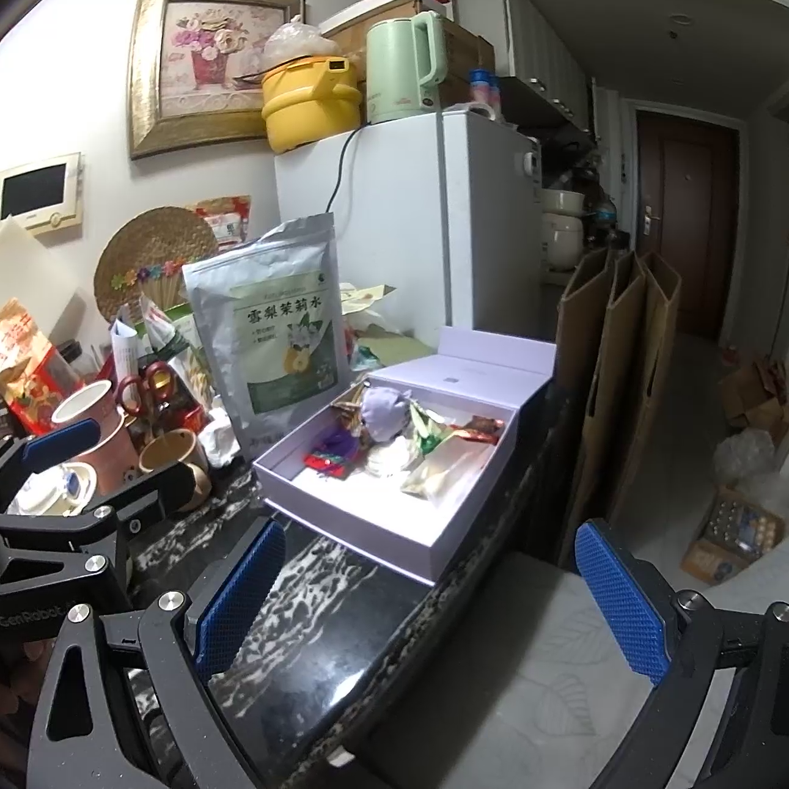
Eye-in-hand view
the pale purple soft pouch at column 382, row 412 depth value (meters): 0.430
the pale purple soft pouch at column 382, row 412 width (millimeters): 59
